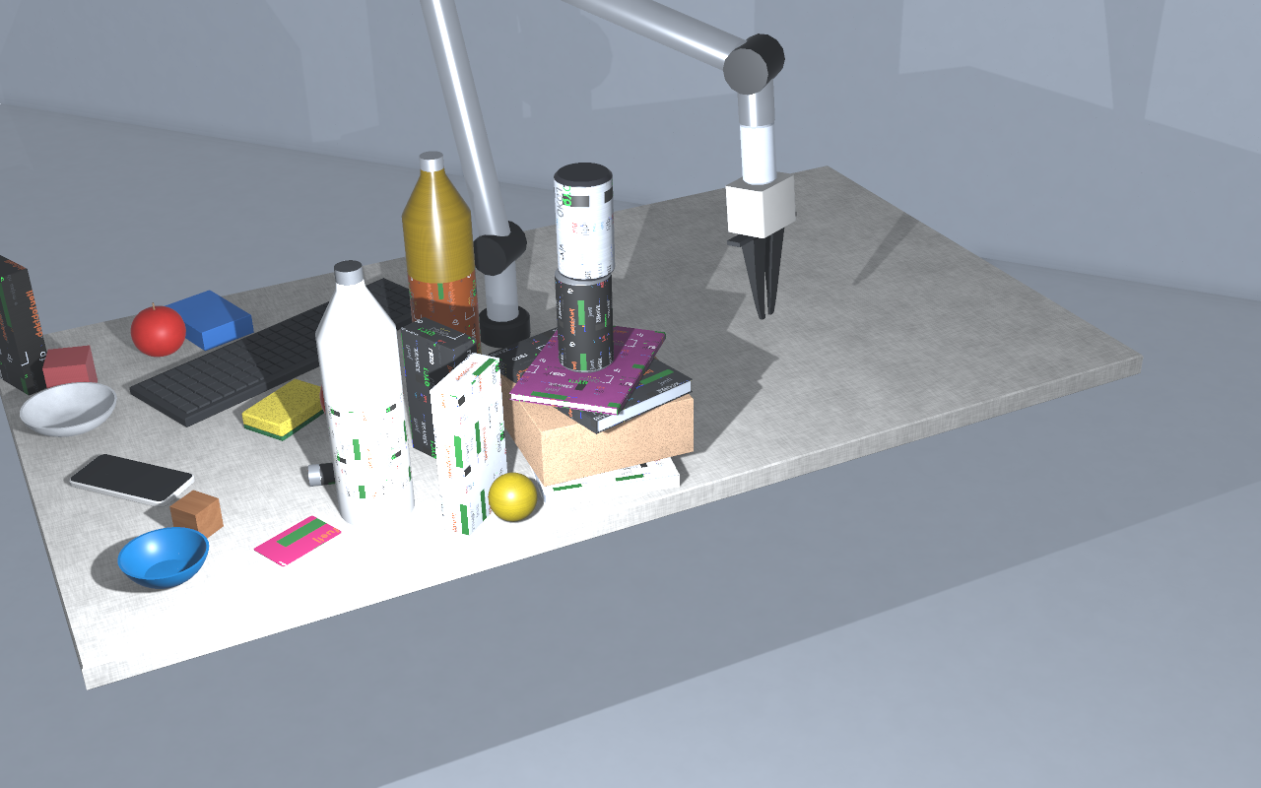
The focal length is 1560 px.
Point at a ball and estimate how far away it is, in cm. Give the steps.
Location: (512, 496)
Opposite edges: (513, 472), (513, 521)
Size in pixels = 521 - 472 = 49 px
Real size: about 5.6 cm
Distance from the camera = focal length * real size / size in pixels = 1560 * 5.6 / 49 = 178.3 cm
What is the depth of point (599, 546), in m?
3.372
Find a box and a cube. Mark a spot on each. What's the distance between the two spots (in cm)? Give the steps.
Box: at (468, 440), depth: about 172.9 cm
Cube: at (197, 513), depth: about 176.0 cm
Offset in the image plane: about 31.9 cm
Depth offset = 176.0 - 172.9 = 3.1 cm
Distance = sqrt(offset in the image plane^2 + depth offset^2) = sqrt(31.9^2 + 3.1^2) = 32.1 cm
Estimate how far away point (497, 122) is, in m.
5.063
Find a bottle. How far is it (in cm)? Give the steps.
Location: (440, 251)
Opposite edges: (405, 256), (473, 251)
Size in pixels = sqrt((473 - 405)^2 + (256 - 251)^2) = 68 px
Real size: about 8.6 cm
Distance from the camera = focal length * real size / size in pixels = 1560 * 8.6 / 68 = 197.3 cm
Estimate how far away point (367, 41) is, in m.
5.122
